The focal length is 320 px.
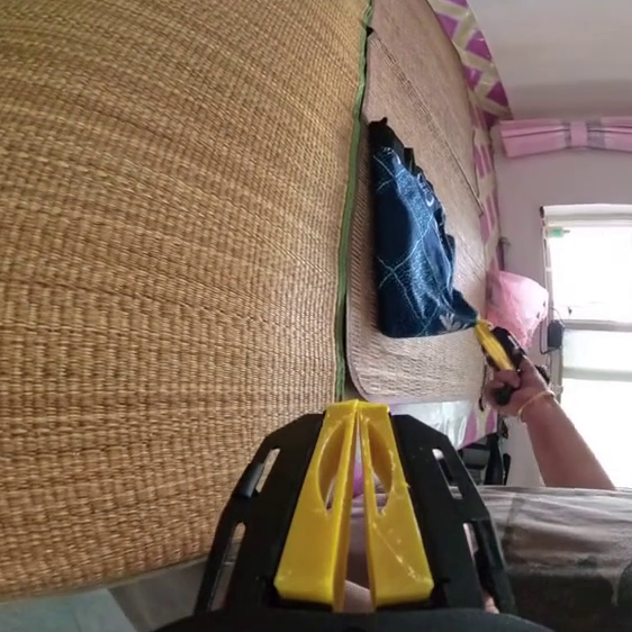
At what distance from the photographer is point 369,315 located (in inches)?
17.80

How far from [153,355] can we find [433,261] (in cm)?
47.8

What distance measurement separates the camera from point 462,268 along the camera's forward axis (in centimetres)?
87.5

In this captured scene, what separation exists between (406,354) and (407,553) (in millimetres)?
512

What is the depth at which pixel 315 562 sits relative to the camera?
5.5 cm

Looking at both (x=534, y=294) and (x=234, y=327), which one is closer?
(x=234, y=327)

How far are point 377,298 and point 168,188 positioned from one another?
0.327 metres

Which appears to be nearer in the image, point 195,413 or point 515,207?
point 195,413

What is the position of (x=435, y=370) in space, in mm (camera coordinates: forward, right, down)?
(662, 265, 114)

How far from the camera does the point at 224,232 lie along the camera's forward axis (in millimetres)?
267

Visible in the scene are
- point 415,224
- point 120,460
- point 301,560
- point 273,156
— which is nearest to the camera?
point 301,560

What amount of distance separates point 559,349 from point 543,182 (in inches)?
39.27

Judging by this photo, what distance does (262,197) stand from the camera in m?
0.303

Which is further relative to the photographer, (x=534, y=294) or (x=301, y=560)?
(x=534, y=294)

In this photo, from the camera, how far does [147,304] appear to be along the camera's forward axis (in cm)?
21.1

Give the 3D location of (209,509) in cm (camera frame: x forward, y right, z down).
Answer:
(20.6, -8.7, 14.2)

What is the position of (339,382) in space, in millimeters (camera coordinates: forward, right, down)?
(374, 27, 79)

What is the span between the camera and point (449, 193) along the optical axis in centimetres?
83.2

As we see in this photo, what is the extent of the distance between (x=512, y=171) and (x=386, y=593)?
7.228ft

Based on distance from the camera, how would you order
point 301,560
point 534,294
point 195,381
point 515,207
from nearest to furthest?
point 301,560 < point 195,381 < point 534,294 < point 515,207

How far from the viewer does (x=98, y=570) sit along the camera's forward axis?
135 mm

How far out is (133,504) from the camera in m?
0.168

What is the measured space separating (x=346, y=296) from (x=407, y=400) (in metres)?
0.257
